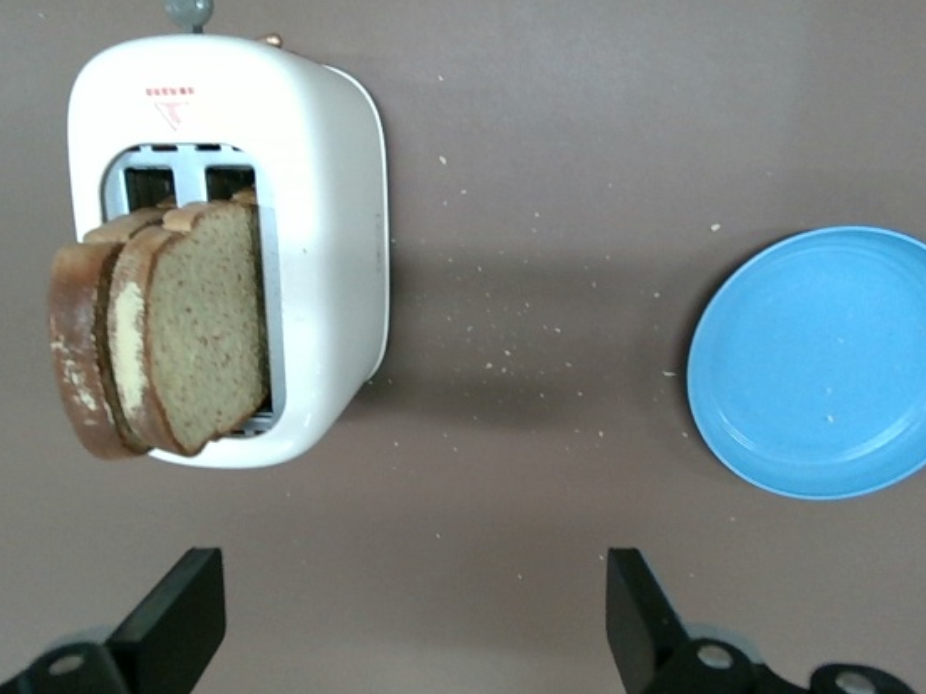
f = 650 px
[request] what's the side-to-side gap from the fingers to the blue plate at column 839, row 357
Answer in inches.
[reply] 11.1 in right
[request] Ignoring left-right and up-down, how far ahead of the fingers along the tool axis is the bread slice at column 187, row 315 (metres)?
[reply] 0.114 m
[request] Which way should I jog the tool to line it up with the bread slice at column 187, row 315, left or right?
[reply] left
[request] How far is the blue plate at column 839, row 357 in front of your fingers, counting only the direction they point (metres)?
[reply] 0.298 m
